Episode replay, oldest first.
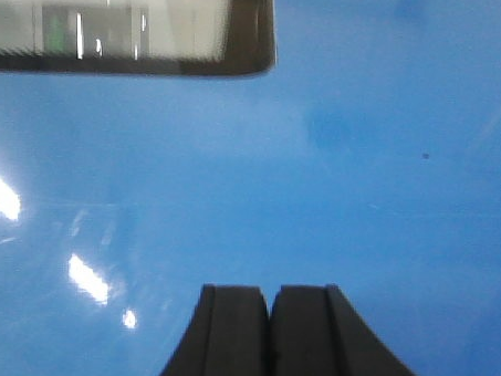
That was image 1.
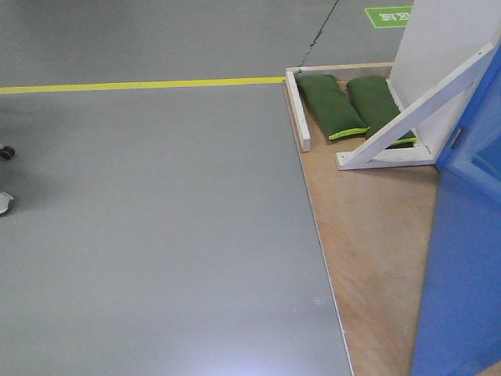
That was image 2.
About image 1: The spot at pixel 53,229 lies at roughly 10 inches from the camera.
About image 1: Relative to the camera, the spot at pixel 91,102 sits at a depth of 12 inches.
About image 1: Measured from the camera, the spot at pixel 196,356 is 4 inches away.
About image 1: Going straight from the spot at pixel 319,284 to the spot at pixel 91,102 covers 6 inches.
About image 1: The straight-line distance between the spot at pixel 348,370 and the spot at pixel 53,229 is 8 inches.
